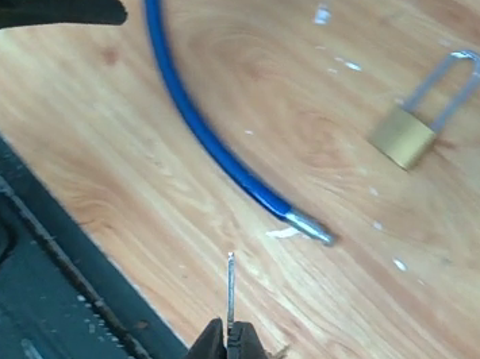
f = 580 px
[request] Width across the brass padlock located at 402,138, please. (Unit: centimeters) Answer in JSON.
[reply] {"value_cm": 2.5}
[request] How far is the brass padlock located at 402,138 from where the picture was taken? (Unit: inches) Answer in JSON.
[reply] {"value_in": 13.3}
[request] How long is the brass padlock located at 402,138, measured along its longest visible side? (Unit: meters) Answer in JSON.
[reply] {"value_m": 0.074}
